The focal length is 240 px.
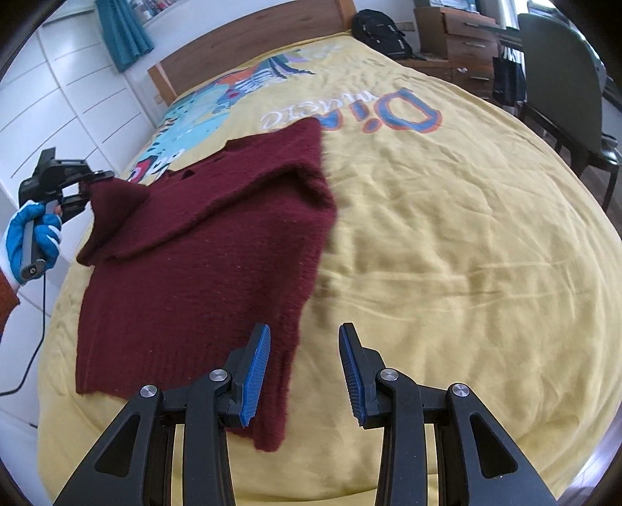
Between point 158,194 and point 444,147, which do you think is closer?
point 444,147

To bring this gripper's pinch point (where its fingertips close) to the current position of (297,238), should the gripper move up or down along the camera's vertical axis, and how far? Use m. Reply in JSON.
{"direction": "up", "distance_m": 0.059}

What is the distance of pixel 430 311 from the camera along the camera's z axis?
17.0 cm

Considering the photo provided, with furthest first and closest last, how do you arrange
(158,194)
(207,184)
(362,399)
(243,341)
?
(158,194)
(207,184)
(243,341)
(362,399)

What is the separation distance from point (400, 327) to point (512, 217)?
17.3 centimetres

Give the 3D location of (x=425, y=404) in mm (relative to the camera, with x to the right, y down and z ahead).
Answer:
(40, 47, 65)

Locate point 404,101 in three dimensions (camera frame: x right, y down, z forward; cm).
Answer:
(19.9, -33.7, 38.3)

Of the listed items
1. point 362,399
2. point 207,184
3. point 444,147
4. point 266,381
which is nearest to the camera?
point 362,399

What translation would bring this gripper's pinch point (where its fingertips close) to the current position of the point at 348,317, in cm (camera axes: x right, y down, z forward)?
(3.1, 0.4, 5.6)

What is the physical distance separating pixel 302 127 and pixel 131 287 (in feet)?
1.17

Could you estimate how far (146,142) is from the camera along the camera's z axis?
1446 millimetres

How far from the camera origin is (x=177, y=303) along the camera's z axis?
9.35 inches

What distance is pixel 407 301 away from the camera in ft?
0.59

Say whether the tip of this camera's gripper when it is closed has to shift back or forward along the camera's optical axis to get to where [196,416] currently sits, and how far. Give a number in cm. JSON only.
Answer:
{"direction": "back", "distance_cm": 7.5}

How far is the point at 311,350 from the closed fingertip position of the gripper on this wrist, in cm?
5.8

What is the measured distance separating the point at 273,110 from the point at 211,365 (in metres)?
0.59

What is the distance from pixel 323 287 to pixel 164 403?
0.518 ft

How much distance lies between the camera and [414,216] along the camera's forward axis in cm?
21.6

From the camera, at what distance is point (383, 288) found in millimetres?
191

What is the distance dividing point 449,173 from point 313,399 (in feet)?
0.90

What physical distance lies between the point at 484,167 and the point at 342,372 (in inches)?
11.41

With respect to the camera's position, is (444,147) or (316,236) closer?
(316,236)

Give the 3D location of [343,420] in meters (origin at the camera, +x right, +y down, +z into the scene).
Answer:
(0.026, 0.111, 0.144)

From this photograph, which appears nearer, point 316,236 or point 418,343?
point 418,343

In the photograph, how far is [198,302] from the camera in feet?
0.75

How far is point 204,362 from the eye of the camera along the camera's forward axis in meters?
0.19

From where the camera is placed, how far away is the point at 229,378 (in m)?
0.07
